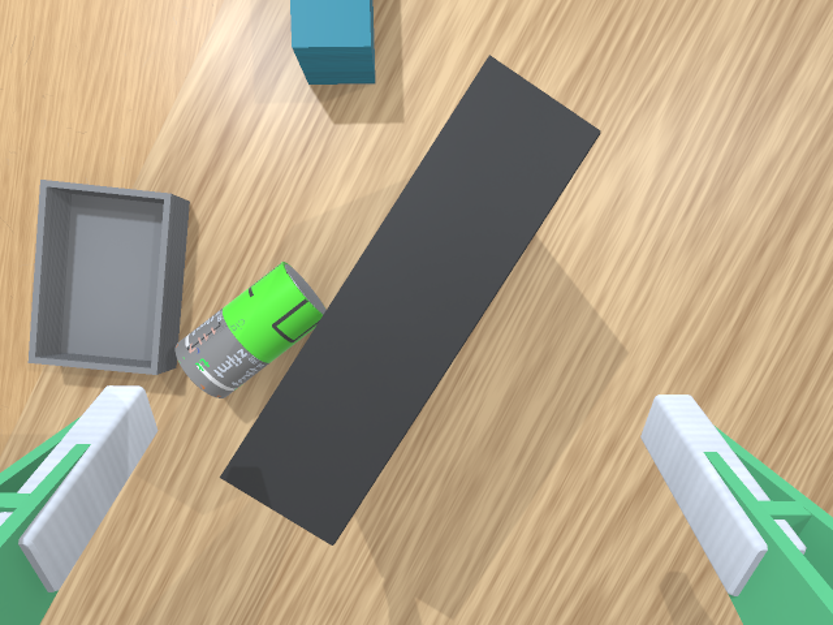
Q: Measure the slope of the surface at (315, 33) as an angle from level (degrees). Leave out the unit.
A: 0
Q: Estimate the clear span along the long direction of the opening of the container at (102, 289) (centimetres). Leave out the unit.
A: 7.7
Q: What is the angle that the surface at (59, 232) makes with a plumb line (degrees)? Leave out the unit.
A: 0
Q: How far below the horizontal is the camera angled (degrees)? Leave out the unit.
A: 87
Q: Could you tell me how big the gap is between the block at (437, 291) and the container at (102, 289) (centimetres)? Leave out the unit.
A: 6.2
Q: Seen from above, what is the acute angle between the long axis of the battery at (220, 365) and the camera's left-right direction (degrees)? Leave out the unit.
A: 38
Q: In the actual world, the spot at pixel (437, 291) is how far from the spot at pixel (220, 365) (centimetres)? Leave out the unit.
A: 12.2
